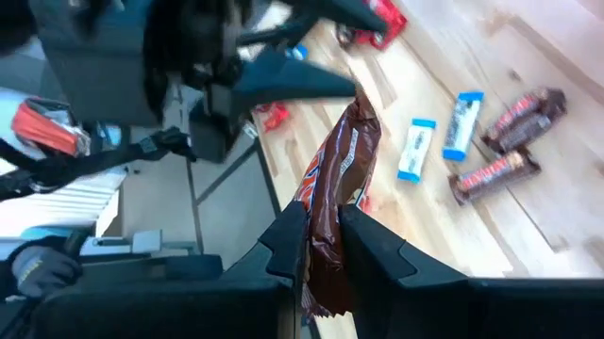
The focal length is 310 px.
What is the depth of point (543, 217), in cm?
34.0
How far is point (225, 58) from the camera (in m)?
0.173
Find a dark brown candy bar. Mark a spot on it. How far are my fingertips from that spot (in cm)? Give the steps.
Where the fingertips would meet: at (330, 219), depth ~ 10.9 cm
Dark brown candy bar: at (514, 168), depth ~ 35.1 cm
Ahead = object depth - fingertip depth = 35.1 - 10.9 = 24.2 cm
Right of the fingertips ~ 23.7 cm
Down from the fingertips ~ -1.8 cm
Total distance = sqrt(ahead**2 + right**2 + down**2) = sqrt(24.2**2 + 23.7**2 + (-1.8)**2) = 33.9 cm
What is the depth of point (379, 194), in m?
0.487
